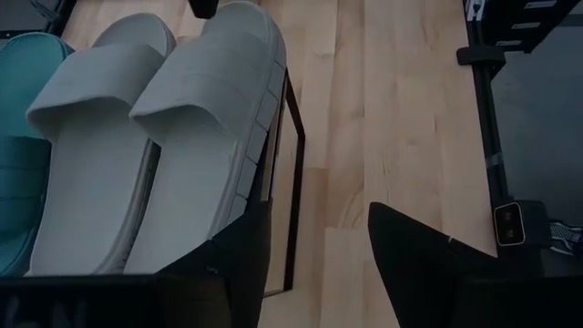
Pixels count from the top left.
I'm checking: point (147, 86) further than 50 centimetres from the camera? Yes or no?
no
Under 20 centimetres from the camera, point (313, 161)? Yes or no?
no
Does point (373, 21) fall at a range of less than 20 centimetres from the camera? Yes or no?
no
Estimate the camera's range to point (364, 77). (in cm)
I'd estimate 44.4 centimetres.
